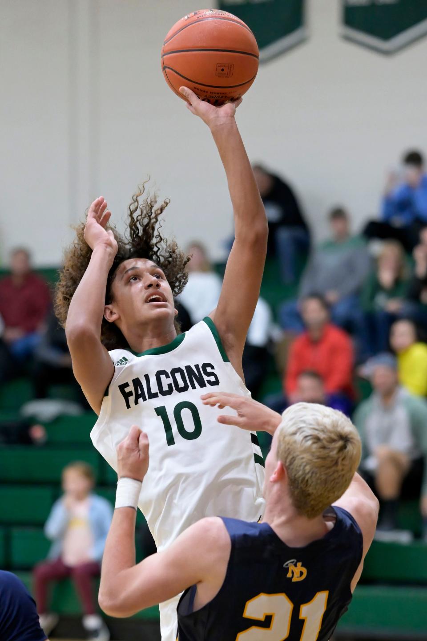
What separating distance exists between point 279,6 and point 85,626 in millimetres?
9347

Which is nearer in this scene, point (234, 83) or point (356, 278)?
point (234, 83)

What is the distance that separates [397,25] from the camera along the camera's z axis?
2041cm

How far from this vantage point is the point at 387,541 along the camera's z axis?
43.6ft

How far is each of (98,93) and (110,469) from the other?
24.5 ft

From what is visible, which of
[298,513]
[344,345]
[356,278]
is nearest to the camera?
[298,513]

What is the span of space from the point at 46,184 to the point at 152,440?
17.8m

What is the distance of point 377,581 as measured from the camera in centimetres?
1334

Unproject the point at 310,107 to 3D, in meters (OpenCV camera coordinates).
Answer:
(1.15, -2.52, 21.06)

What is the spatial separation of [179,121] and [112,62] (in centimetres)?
115

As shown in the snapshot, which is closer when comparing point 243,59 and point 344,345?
point 243,59

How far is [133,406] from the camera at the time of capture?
5.27m

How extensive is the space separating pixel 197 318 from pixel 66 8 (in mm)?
6508

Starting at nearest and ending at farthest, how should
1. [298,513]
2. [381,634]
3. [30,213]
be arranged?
[298,513] → [381,634] → [30,213]

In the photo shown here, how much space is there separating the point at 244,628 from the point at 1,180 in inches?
753

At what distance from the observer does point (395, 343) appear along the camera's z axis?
590 inches

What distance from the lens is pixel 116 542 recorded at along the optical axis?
13.8 feet

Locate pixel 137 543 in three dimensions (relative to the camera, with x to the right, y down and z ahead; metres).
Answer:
(-0.61, 1.79, 14.31)

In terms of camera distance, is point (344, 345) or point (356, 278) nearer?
point (344, 345)

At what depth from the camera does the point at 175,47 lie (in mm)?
5965

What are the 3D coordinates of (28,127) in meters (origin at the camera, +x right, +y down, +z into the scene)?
(-2.39, -2.49, 22.92)

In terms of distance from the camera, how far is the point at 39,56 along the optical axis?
22750 mm

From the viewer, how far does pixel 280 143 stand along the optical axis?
837 inches
